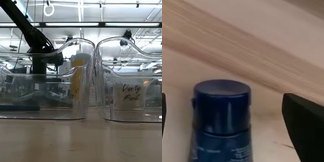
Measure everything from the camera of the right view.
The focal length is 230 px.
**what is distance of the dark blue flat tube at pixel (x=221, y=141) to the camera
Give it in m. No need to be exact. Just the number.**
0.10

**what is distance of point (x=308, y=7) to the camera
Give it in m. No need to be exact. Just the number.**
0.13

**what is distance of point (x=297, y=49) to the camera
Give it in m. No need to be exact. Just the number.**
0.14

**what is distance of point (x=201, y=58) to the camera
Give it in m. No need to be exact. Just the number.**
0.12

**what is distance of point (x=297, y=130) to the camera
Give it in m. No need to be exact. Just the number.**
0.10

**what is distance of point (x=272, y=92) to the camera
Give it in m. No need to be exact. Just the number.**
0.14

